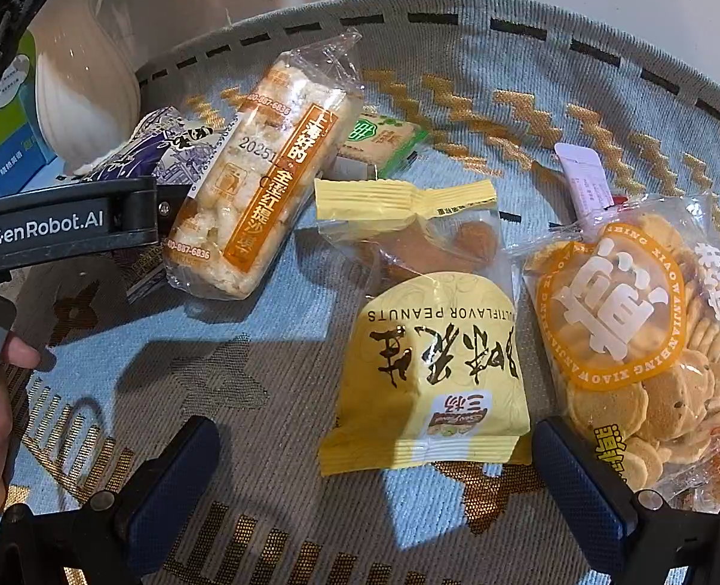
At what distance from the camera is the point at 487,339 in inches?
3.62

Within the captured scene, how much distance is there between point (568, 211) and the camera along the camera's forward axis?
14.6 centimetres

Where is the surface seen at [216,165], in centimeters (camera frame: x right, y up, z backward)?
(-4.7, 4.2, -11.0)

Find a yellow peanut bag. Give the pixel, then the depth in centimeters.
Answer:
(428, 364), 8.8 centimeters

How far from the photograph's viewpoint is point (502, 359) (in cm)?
9.2

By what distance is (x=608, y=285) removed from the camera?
0.285 ft

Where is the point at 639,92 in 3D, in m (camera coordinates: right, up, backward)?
(0.136, 0.102, -0.122)

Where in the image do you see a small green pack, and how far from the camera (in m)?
(381, 137), 0.157 m

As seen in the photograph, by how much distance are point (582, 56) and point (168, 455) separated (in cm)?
21.6

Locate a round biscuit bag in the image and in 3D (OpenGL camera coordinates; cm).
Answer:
[643, 346], at (7.7, -1.3, -7.8)

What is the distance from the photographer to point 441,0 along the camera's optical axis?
4.77 inches

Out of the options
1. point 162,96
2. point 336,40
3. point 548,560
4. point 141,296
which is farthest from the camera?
point 162,96

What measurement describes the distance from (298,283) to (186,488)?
8.5 cm

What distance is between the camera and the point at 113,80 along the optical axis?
0.655ft

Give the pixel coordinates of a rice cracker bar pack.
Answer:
(262, 179)

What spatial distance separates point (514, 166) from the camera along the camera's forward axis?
0.550ft

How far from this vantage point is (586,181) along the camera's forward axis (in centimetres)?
13.6

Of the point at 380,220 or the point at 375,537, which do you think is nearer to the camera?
the point at 375,537

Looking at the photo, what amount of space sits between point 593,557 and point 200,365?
136 mm

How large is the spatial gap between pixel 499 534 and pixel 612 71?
19.6 cm
